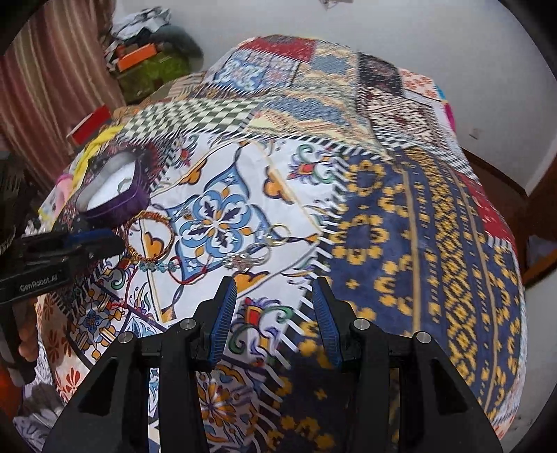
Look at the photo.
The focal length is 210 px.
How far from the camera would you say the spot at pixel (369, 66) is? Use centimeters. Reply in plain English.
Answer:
The camera is 45.3 centimeters from the spot at pixel (369, 66).
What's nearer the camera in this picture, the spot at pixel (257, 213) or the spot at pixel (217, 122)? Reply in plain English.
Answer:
The spot at pixel (257, 213) is closer.
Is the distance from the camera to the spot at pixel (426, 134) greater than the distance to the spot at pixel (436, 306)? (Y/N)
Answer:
Y
